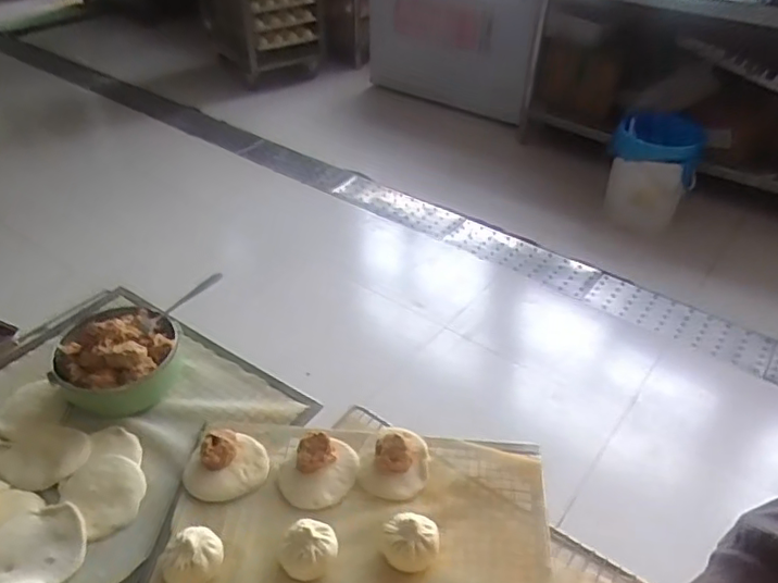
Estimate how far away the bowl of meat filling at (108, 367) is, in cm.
77.4
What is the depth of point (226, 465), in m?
0.661
